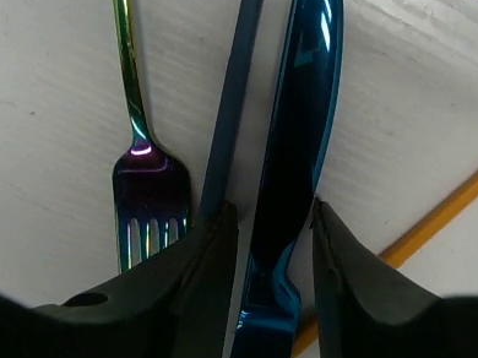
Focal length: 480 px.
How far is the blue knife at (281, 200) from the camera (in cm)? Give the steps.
Real span ≈ 1.6 cm
Edges: (258, 196), (310, 205)
Apparent span = √((310 − 258)² + (205 − 196)²) = 53 px
Depth = focal length × real span ÷ apparent span = 480 × 1.6 ÷ 53 = 14.5 cm
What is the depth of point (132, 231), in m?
0.148
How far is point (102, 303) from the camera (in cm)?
7.0
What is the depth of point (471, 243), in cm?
15.5
